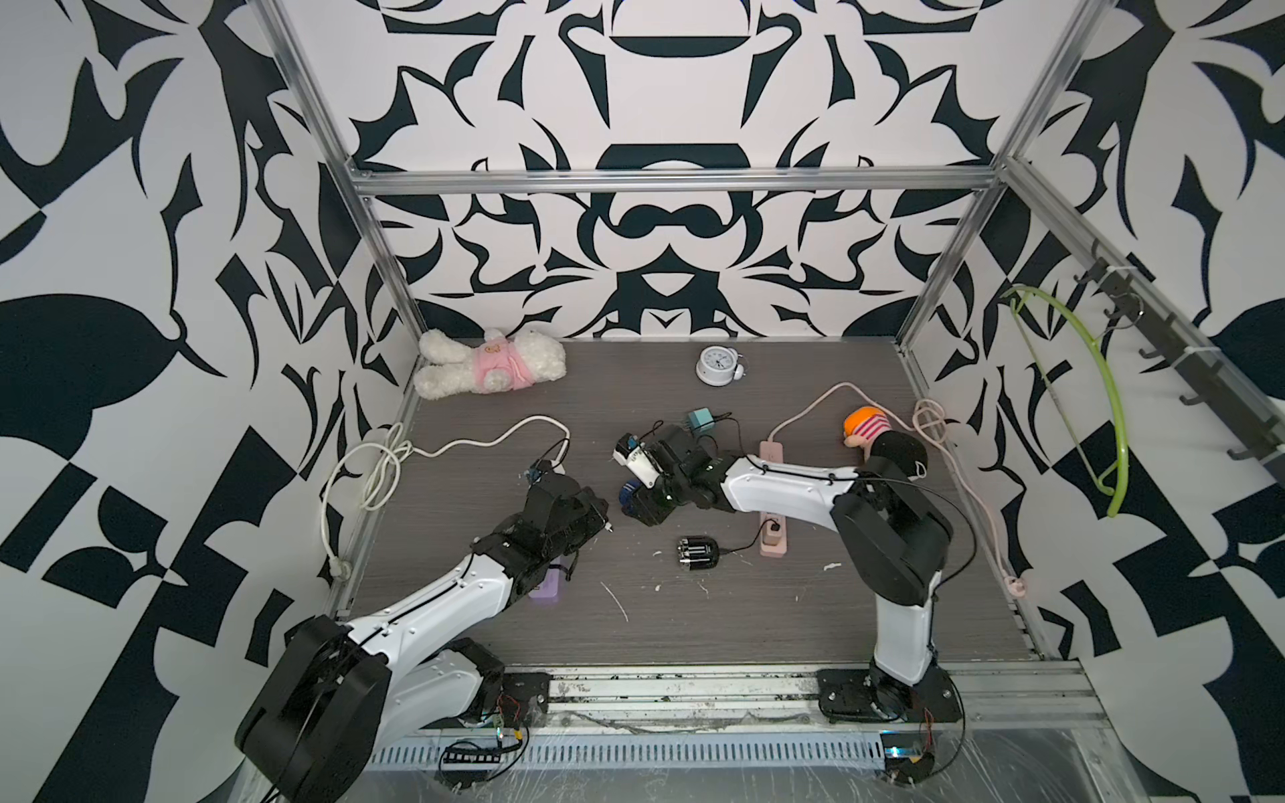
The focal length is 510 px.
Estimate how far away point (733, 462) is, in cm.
68.1
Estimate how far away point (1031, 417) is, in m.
0.88
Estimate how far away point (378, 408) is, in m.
1.02
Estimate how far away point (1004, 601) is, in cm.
87.3
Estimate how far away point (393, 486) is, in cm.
96.8
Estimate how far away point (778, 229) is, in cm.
104.4
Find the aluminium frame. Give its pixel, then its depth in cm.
(1033, 711), 74.4 cm
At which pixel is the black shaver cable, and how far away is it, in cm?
(775, 526), 84.3 cm
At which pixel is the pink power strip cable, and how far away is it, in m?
(929, 417), 1.133 m
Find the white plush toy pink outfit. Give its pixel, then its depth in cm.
(449, 368), 103.3 cm
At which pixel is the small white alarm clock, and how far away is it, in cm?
(716, 365), 112.6 cm
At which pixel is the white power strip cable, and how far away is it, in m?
(338, 567), 0.891 m
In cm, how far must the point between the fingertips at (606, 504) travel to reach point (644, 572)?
13.4
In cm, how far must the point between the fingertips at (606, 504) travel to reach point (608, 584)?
13.4
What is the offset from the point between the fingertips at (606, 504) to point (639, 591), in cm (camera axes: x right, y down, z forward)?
5.6, 14.5, -0.9
